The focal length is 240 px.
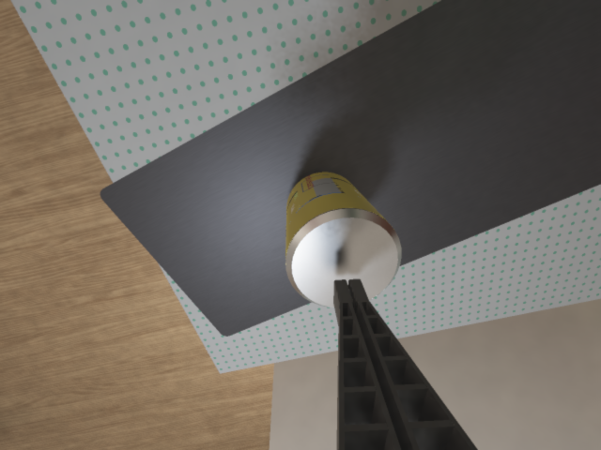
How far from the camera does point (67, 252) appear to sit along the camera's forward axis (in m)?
1.030

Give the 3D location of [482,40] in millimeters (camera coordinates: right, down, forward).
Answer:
(149, -151, 198)

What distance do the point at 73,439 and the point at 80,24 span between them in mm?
2475

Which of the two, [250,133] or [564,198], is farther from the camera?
[564,198]

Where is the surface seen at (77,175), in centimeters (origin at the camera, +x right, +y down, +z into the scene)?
(-83.5, -18.5, 90.3)

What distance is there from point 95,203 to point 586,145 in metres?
1.302

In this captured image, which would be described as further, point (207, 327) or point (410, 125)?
point (207, 327)

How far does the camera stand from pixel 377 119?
218 mm

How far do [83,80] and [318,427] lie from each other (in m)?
0.670

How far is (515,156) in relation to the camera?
23.8 centimetres

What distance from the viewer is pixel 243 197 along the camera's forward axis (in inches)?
9.53

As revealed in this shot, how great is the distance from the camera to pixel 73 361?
129.3cm

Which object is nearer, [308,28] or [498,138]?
[308,28]

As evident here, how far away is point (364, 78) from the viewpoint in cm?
20.5

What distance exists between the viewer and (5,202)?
3.053 ft

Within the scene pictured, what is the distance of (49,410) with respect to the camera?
1449mm

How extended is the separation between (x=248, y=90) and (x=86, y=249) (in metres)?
1.217
